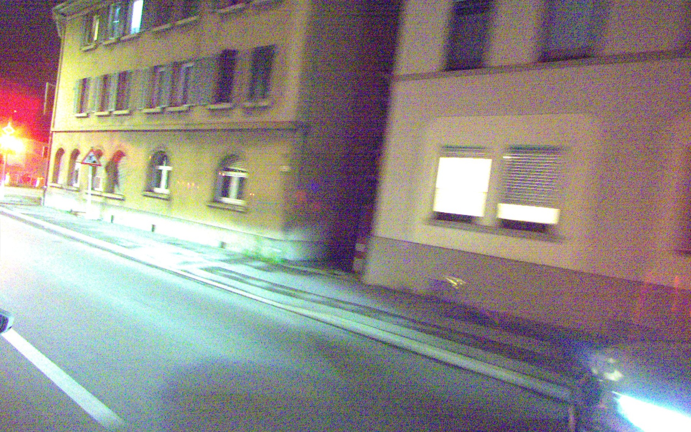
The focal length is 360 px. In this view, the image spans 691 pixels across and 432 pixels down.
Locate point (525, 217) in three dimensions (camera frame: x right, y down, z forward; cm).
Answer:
(358, -15, 712)

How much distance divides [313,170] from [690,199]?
849cm

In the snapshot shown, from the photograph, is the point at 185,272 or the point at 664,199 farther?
the point at 185,272

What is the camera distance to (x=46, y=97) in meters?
18.9

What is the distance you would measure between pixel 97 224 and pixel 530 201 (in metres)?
15.1

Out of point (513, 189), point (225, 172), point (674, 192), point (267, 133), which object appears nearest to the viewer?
point (674, 192)

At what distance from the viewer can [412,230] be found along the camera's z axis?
8.01 meters

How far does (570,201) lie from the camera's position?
6.46 metres

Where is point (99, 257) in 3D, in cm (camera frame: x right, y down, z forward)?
(-578, 72, 828)

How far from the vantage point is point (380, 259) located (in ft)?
27.2

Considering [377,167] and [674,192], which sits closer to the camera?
[674,192]

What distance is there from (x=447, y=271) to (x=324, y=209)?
5.30 meters

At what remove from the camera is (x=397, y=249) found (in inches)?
317

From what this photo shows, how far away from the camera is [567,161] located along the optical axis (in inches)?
256

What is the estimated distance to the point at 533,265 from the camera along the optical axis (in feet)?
21.9

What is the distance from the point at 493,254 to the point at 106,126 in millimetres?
16767

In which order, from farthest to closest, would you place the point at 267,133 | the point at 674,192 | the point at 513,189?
1. the point at 267,133
2. the point at 513,189
3. the point at 674,192

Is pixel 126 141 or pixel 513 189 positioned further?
pixel 126 141

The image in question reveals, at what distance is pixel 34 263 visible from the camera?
671 centimetres

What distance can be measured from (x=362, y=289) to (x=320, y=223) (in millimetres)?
4170

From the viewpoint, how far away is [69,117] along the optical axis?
1776cm

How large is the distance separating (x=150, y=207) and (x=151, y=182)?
1.06 metres

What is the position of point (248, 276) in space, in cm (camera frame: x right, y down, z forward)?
(-222, 111, 803)
